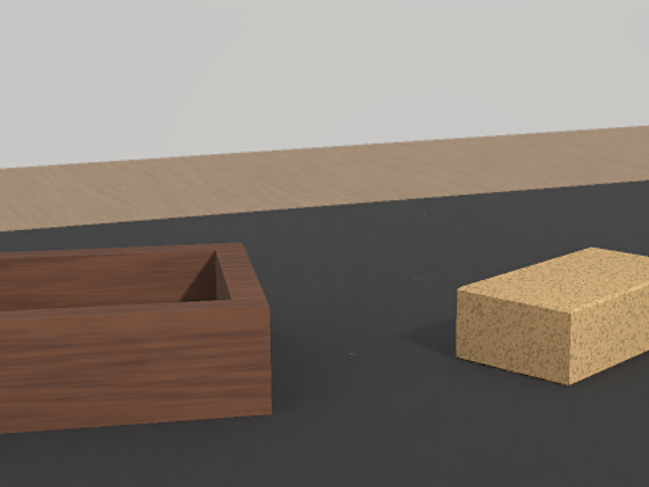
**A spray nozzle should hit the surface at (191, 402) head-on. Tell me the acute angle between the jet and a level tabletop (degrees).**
0

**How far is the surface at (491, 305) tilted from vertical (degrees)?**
0

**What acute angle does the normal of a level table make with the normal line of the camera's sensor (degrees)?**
78

